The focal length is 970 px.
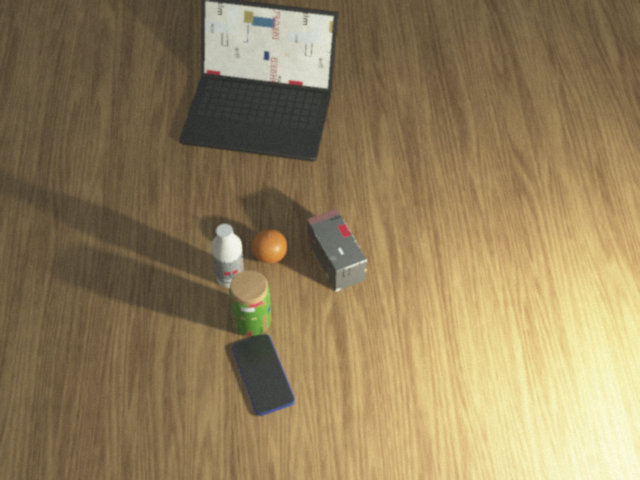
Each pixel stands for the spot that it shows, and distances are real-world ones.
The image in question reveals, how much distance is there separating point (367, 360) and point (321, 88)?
68.8 centimetres

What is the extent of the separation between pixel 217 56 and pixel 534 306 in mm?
898

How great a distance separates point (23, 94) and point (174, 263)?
599 millimetres

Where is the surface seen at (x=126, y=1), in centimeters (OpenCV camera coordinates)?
(-47.5, -58.5, 238.2)

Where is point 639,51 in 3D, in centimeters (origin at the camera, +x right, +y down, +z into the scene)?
(75.3, -44.4, 228.8)

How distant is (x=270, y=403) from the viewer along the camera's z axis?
174.1 centimetres

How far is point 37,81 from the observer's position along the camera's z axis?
2221 mm

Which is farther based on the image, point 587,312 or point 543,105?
point 543,105

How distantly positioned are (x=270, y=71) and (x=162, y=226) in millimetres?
457

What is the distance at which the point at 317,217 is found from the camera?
1906 mm

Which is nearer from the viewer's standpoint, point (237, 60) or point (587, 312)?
point (587, 312)

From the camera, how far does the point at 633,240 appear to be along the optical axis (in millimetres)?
1966

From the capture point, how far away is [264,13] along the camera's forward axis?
211.9cm

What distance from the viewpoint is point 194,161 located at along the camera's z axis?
2083 millimetres

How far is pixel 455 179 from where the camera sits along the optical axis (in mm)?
2057

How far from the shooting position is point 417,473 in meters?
1.67

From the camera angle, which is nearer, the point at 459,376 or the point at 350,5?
the point at 459,376
